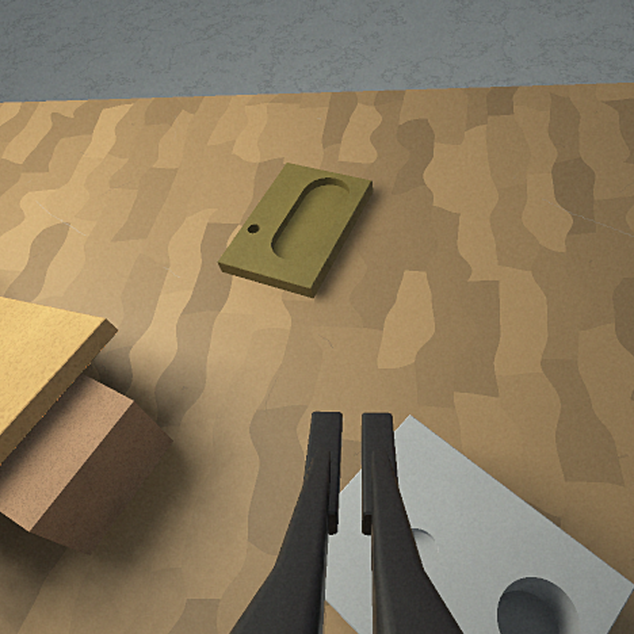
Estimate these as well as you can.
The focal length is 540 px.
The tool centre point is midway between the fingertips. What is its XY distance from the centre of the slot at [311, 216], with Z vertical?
215 mm
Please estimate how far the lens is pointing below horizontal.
54°
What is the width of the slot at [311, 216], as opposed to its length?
36 mm
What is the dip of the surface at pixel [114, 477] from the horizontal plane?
90°
